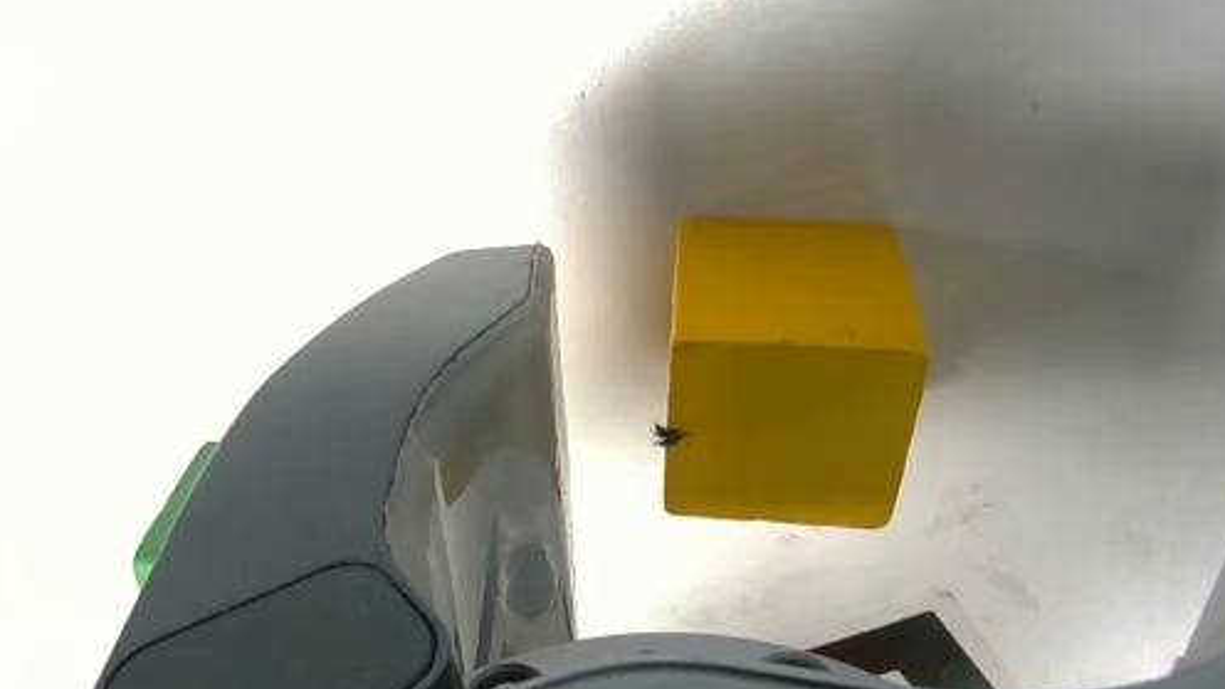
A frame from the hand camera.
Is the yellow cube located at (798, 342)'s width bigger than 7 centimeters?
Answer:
nope
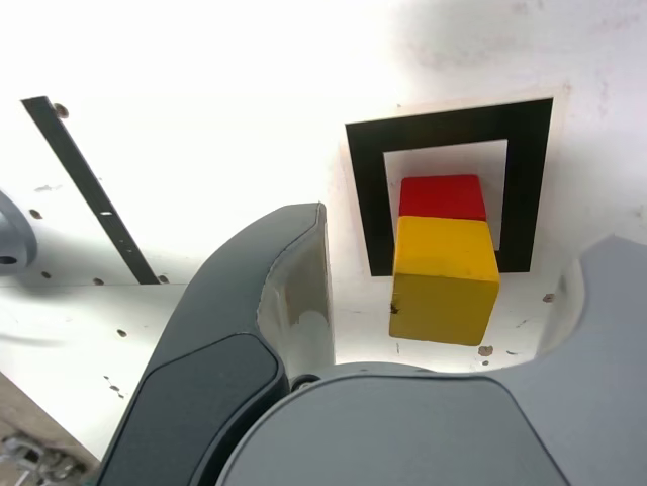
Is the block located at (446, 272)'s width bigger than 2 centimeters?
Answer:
yep
